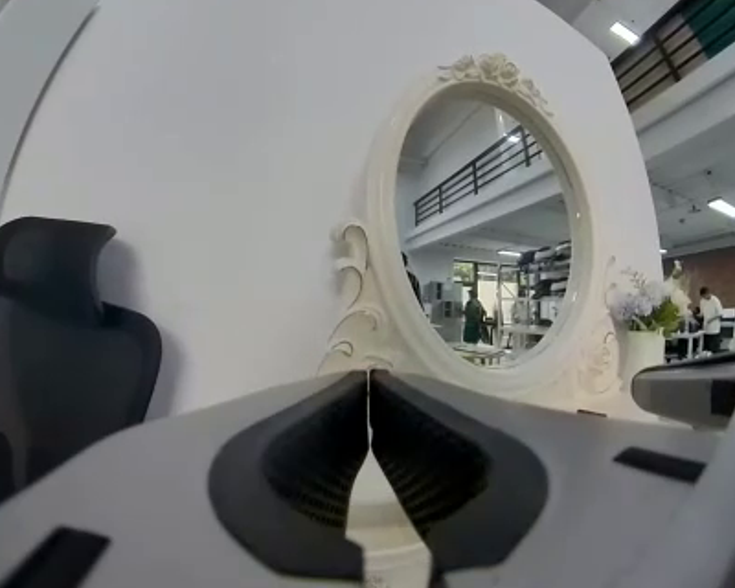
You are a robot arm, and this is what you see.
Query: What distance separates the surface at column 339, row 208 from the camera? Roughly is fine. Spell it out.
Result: four hundred eighty-seven millimetres
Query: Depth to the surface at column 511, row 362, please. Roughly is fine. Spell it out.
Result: four hundred ninety millimetres
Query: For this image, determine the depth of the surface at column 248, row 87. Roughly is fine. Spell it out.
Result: four hundred fifty millimetres
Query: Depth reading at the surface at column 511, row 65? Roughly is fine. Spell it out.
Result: four hundred forty-four millimetres
